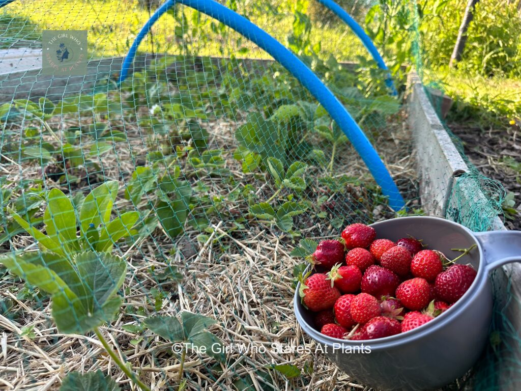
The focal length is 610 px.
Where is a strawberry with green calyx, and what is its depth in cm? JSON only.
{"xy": [318, 292], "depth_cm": 41.4}
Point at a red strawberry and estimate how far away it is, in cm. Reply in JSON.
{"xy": [454, 282], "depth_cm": 39.1}
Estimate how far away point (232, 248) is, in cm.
56.9
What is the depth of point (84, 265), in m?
0.387
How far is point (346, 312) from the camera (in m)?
0.404
